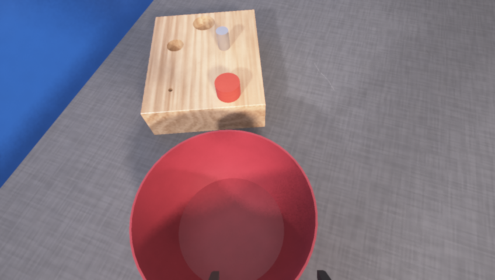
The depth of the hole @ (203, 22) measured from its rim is 1.3 centimeters.
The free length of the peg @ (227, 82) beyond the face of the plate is 1.6 centimeters.
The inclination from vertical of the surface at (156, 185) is 6°.
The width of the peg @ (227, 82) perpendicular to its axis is 2.5 centimeters.
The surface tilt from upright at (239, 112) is 0°.
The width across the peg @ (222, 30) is 1.3 centimeters.
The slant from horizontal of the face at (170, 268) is 68°.
